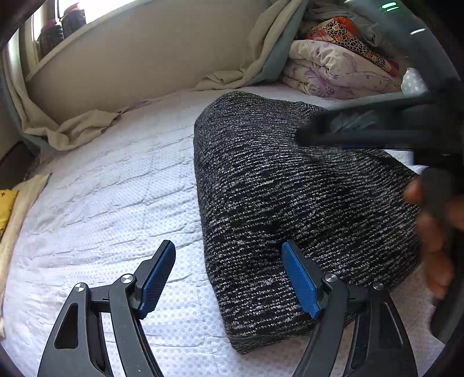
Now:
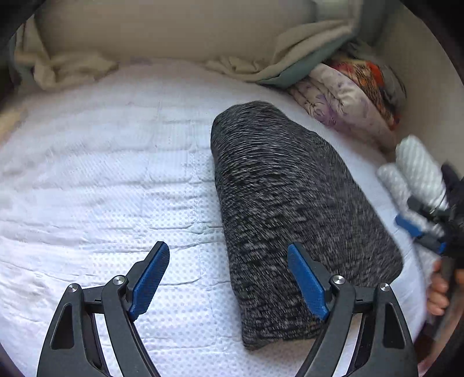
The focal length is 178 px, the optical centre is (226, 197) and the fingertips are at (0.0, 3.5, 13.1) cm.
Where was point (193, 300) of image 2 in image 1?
[182, 296]
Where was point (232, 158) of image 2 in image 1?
[201, 148]
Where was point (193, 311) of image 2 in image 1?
[181, 308]
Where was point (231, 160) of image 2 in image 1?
[201, 150]
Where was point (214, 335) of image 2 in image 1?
[202, 334]
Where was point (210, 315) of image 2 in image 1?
[198, 312]
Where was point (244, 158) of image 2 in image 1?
[210, 143]
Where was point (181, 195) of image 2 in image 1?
[175, 202]
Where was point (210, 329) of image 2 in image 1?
[197, 328]
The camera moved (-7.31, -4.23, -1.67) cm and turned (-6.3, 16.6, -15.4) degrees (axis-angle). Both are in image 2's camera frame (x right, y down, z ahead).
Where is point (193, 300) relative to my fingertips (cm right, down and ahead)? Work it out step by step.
Same point in image 1: (182, 296)
Lens distortion: significant, but it mostly cancels in the depth
Without the rotation = (182, 296) rotated by (6.3, -16.6, 15.4) degrees = (100, 260)
Disparity in x = 100 - 193 = -93 px
Pixels from centre = 100 - 226 = -126 px
Depth = (focal length * move right - pixels from centre * move ahead) / disparity = (178 * (-7.31) - (-126) * (-1.67)) / (-93) = (-1301.18 - 210.42) / (-93) = -1511.6 / (-93) = 16.3 cm
Right of the camera ~ -3.5 cm
Down from the camera ~ 10.8 cm
Offset = (right, down, depth) - fingertips = (-3.5, 10.8, 16.3) - (0.0, 3.5, 13.1) = (-3.5, 7.3, 3.2) cm
Between the fingers? no
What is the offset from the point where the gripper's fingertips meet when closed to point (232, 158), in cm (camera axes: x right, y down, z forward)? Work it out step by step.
Same point in image 1: (201, 148)
Lens distortion: small
Without the rotation = (201, 148) rotated by (6.3, -16.6, 15.4) degrees = (162, 108)
Disparity in x = 162 - 232 = -70 px
Pixels from centre = 162 - 226 = -64 px
Depth = (focal length * move right - pixels from centre * move ahead) / disparity = (178 * (-7.31) - (-64) * (-1.67)) / (-70) = (-1301.18 - 106.88) / (-70) = -1408.06 / (-70) = 20.1 cm
Right of the camera = (x - centre x) * depth / focal length = (232 - 226) * 20.1 / 178 = 0.7 cm
Down from the camera = (y - centre y) * depth / focal length = (158 - 197) * 20.1 / 178 = -4.4 cm
Offset = (right, down, depth) - fingertips = (0.7, -4.4, 20.1) - (0.0, 3.5, 13.1) = (0.7, -7.9, 7.0) cm
Between the fingers? no
